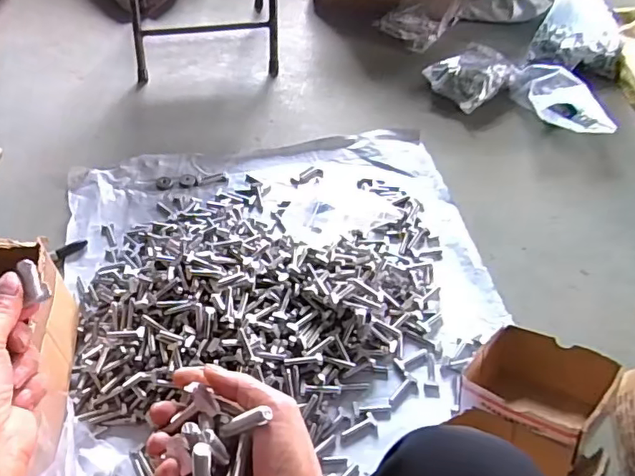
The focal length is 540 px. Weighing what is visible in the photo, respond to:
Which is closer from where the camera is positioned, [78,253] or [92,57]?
[78,253]

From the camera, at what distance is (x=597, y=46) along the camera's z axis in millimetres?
1318

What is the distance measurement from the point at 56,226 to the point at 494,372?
775 millimetres

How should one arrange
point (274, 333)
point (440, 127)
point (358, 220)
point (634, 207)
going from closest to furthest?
point (274, 333) < point (358, 220) < point (634, 207) < point (440, 127)

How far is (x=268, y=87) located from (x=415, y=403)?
793 mm

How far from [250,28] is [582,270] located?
0.938 m

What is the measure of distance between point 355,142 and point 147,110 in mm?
459

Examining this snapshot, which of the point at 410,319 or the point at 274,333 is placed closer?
the point at 274,333

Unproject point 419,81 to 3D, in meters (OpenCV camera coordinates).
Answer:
(0.220, -0.348, 1.315)

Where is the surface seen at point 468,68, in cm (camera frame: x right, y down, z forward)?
(30.4, -34.9, 123.2)

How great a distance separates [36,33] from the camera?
134.5cm

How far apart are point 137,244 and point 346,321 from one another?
1.265 ft

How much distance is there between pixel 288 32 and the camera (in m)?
1.430

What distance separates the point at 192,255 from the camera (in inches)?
31.73

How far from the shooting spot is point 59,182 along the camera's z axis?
3.308 feet

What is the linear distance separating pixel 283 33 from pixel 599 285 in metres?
0.933

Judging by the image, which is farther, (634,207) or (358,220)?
(634,207)

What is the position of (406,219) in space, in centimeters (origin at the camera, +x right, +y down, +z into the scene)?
(15.0, -2.9, 100.1)

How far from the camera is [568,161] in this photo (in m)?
1.178

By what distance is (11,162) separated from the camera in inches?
41.07

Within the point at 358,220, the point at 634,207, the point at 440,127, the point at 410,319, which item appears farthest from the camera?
the point at 440,127

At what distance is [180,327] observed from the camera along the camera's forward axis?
2.491 feet

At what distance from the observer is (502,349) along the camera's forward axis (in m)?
0.811
